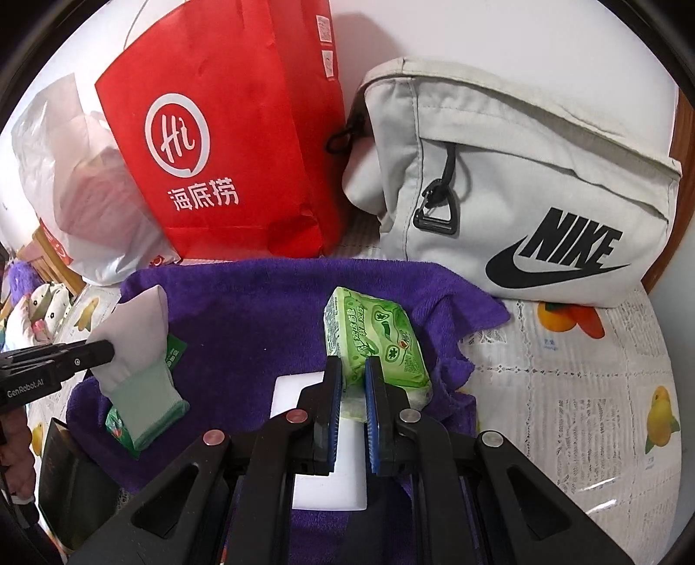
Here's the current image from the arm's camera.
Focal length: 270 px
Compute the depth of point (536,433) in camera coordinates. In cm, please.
13.7
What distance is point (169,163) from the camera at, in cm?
18.4
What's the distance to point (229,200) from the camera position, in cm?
20.9
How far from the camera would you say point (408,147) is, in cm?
16.7
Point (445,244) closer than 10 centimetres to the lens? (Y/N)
N
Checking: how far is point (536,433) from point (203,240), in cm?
35.8
